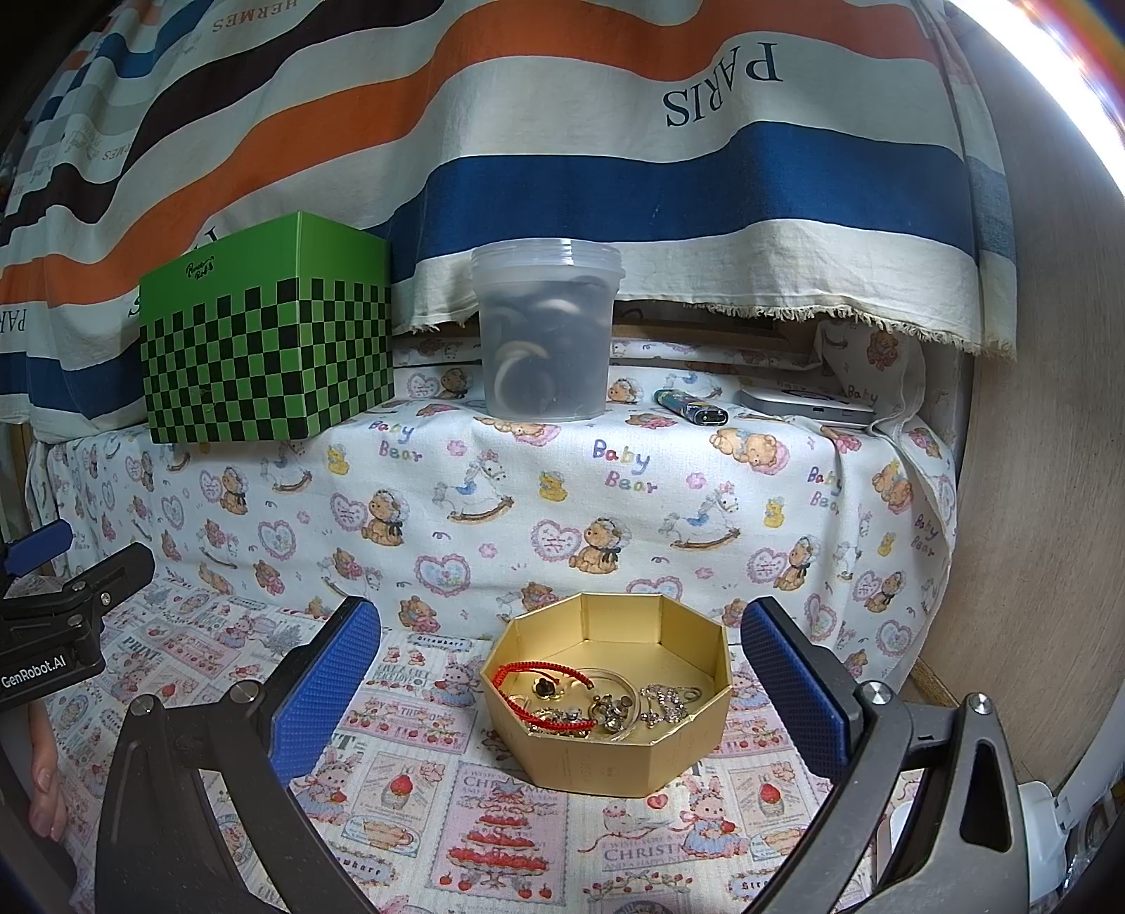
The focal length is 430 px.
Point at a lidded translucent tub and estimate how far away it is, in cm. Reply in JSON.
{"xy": [545, 334], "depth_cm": 22.9}
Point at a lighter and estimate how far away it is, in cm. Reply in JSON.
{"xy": [693, 408], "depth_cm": 24.8}
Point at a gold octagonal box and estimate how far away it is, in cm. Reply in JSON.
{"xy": [636, 756], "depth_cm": 14.0}
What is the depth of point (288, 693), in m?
0.06
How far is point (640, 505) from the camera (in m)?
0.23
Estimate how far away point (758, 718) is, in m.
0.20
